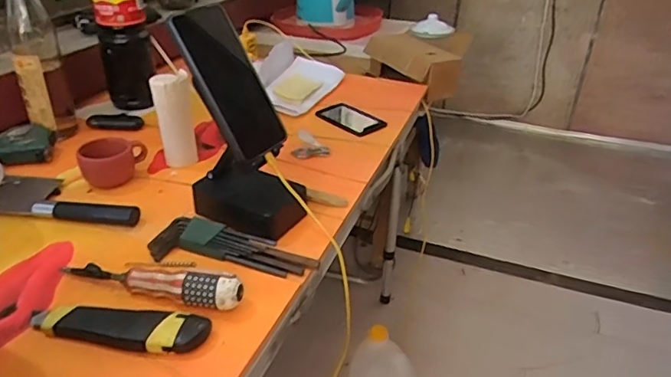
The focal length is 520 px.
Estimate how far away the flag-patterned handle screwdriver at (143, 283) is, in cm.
50.1
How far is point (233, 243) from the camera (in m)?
0.549
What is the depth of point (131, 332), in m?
0.448
